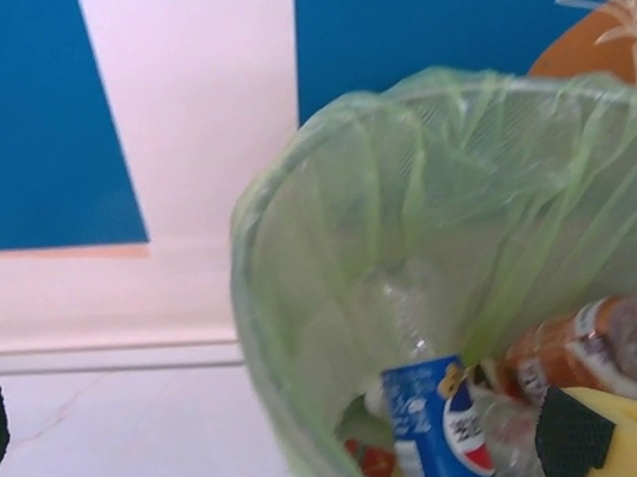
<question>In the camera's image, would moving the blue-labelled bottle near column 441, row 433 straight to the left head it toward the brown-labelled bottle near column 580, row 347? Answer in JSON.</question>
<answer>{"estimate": "no"}</answer>
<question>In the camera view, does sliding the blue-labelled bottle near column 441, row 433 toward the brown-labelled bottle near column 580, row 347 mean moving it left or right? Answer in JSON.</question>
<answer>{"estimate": "right"}</answer>
